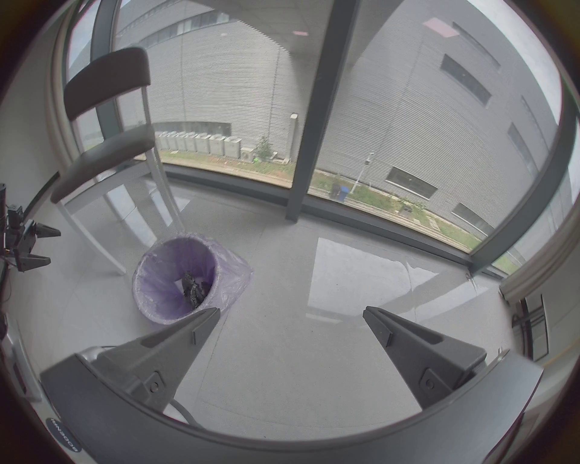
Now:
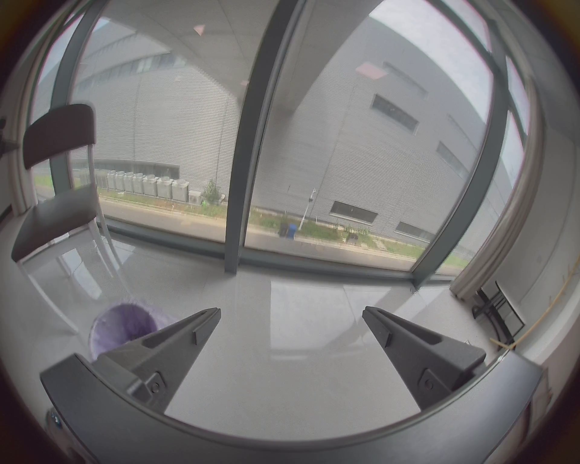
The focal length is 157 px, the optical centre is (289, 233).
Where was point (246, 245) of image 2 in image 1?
[310, 193]
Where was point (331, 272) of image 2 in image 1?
[394, 235]
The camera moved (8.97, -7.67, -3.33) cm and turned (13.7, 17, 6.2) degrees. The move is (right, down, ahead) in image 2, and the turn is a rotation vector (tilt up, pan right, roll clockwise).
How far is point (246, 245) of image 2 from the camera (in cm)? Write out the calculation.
In image 1: (310, 193)
Lens distortion: small
Without the rotation = (310, 193) rotated by (-13.7, -17, -6.2) degrees = (261, 232)
Shift in x = 261 − 246 = 15 px
Pixels from centre = 261 − 289 = -28 px
Depth = (focal length × move right − pixels from centre × move ahead) / shift = (157 × 8.97 − (-28) × (-3.33)) / 15 = (1408.29 − 93.24) / 15 = 1315.05 / 15 = 87.7 cm
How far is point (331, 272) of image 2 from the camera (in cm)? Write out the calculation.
In image 1: (394, 235)
Lens distortion: too large to triangulate
Depth by eye ≈ 93.3 cm
